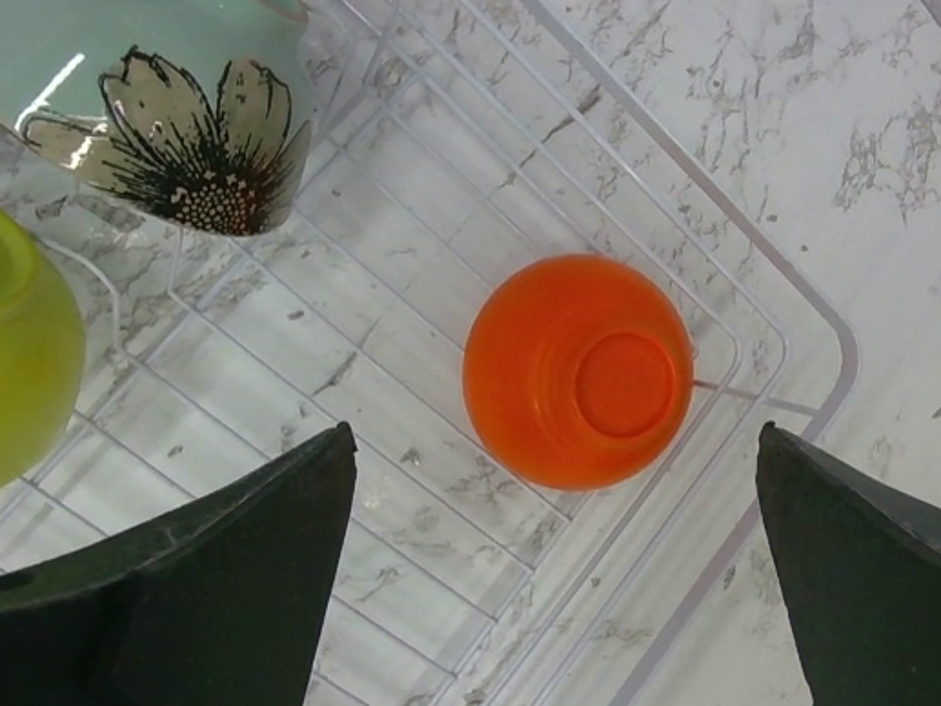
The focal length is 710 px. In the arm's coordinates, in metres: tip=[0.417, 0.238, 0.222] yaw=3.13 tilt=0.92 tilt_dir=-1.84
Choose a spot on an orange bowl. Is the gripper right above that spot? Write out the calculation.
Orange bowl: at (579, 366)
Where the gripper would land: (418, 399)
Offset right in the picture ≈ 0.051 m
Offset up in the picture ≈ 0.017 m
Picture right, in the arm's axes = (cos(yaw), sin(yaw)) = (cos(3.13), sin(3.13)) = (-1.000, 0.012)
Picture up, in the arm's axes = (-sin(yaw), cos(yaw)) = (-0.012, -1.000)
Move = offset right × picture right + offset up × picture up = 0.051 × (-1.000, 0.012) + 0.017 × (-0.012, -1.000) = (-0.051, -0.016) m
New position = tip + move = (0.417, 0.238) + (-0.051, -0.016) = (0.366, 0.222) m
Distance to move = √((-0.051)² + (-0.016)²) = 0.053 m
Lined up (within 0.02 m)? 0.053 ≥ 0.02, so no
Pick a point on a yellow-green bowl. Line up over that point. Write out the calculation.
Yellow-green bowl: at (33, 328)
Where the gripper would land: (418, 399)
Offset right in the picture ≈ -0.131 m
Offset up in the picture ≈ 0.029 m
Picture right, in the arm's axes = (cos(yaw), sin(yaw)) = (cos(3.13), sin(3.13)) = (-1.000, 0.012)
Picture up, in the arm's axes = (-sin(yaw), cos(yaw)) = (-0.012, -1.000)
Move = offset right × picture right + offset up × picture up = -0.131 × (-1.000, 0.012) + 0.029 × (-0.012, -1.000) = (0.131, -0.031) m
New position = tip + move = (0.417, 0.238) + (0.131, -0.031) = (0.548, 0.207) m
Distance to move = √(0.131² + (-0.031)²) = 0.135 m
Lined up already (within 0.02 m)? 0.135 ≥ 0.02, so no
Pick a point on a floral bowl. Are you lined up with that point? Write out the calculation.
Floral bowl: at (142, 66)
Where the gripper would land: (418, 399)
Offset right in the picture ≈ -0.093 m
Offset up in the picture ≈ 0.100 m
Picture right, in the arm's axes = (cos(yaw), sin(yaw)) = (cos(3.13), sin(3.13)) = (-1.000, 0.012)
Picture up, in the arm's axes = (-sin(yaw), cos(yaw)) = (-0.012, -1.000)
Move = offset right × picture right + offset up × picture up = -0.093 × (-1.000, 0.012) + 0.100 × (-0.012, -1.000) = (0.092, -0.101) m
New position = tip + move = (0.417, 0.238) + (0.092, -0.101) = (0.509, 0.137) m
Distance to move = √(0.092² + (-0.101)²) = 0.137 m
Lined up (within 0.02 m)? 0.137 ≥ 0.02, so no
